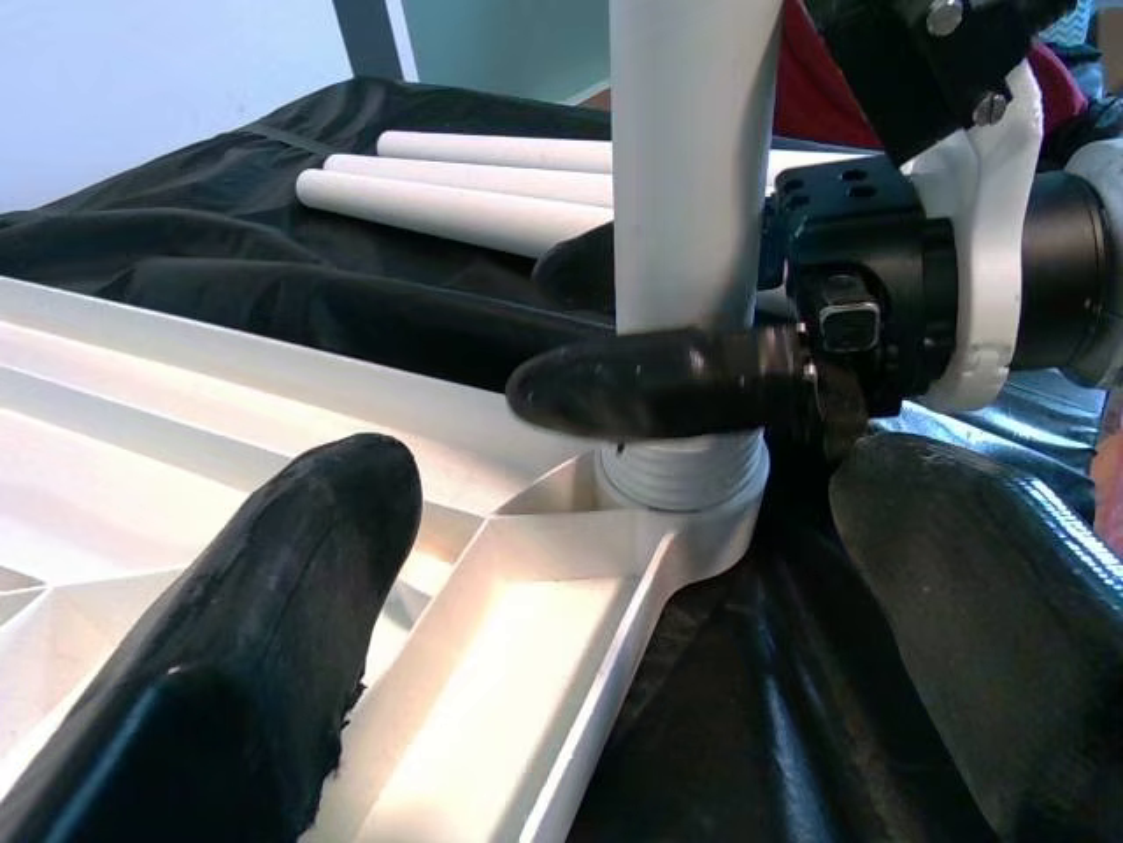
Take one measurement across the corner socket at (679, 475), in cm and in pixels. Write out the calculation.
True span: about 5.1 cm
Edges: (600, 483), (766, 467)
Span in the image = sqrt((766 - 600)^2 + (483 - 467)^2) = 167 px
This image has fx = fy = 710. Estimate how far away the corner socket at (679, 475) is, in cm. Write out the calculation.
Distance = focal length * true span / span in the image = 710 * 5.1 / 167 = 21.7 cm
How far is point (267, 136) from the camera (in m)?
0.54
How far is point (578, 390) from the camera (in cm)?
18.1
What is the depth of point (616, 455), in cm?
21.1
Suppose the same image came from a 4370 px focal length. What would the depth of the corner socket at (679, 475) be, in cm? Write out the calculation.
Distance = focal length * true span / span in the image = 4370 * 5.1 / 167 = 133.5 cm
